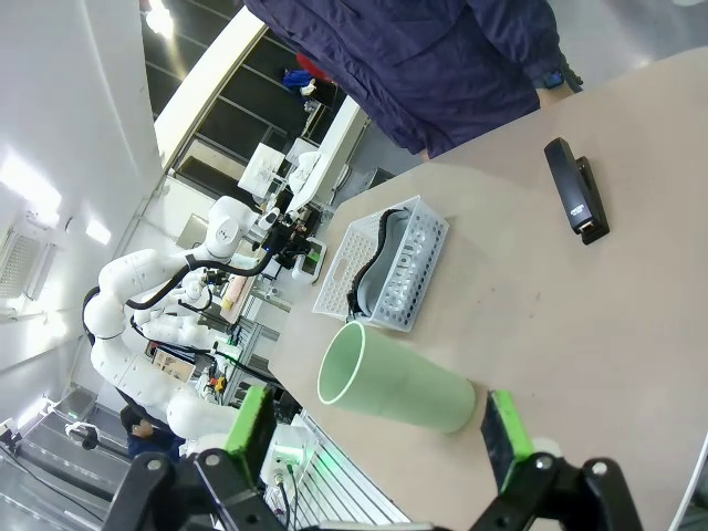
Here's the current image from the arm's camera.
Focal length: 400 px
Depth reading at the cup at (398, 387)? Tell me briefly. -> Close to 369 millimetres.
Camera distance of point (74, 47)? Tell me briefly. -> Looks like 1689 millimetres.
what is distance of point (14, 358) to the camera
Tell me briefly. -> Around 2637 millimetres.
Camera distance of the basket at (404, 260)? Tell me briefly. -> 601 millimetres from the camera.
